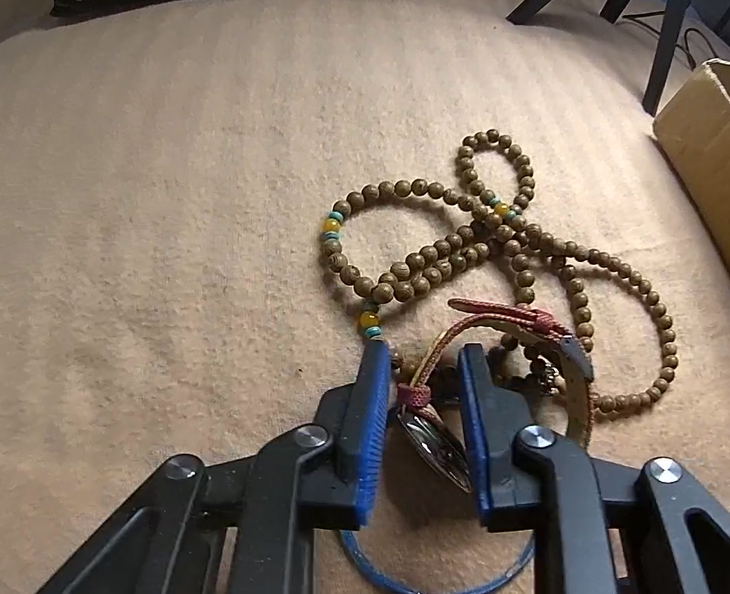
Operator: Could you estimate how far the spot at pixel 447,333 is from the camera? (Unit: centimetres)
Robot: 12.0 centimetres
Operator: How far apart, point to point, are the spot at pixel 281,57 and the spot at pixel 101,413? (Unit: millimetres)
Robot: 181 millimetres
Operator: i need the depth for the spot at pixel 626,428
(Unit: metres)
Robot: 0.134 metres
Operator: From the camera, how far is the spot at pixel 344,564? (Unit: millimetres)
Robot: 110 millimetres
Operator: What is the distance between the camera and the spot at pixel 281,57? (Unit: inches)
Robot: 7.5 inches
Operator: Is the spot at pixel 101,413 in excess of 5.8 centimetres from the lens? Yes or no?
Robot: Yes
